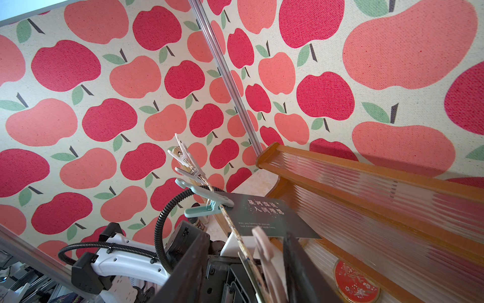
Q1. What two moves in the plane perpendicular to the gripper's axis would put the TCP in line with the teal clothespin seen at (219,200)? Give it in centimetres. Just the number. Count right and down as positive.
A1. [-3, 5]

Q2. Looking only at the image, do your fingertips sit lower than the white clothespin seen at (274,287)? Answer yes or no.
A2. No.

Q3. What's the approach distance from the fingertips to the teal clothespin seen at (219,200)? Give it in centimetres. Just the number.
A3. 9

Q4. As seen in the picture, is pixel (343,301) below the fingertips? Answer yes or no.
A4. Yes.

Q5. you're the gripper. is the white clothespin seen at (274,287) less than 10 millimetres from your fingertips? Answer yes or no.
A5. No.

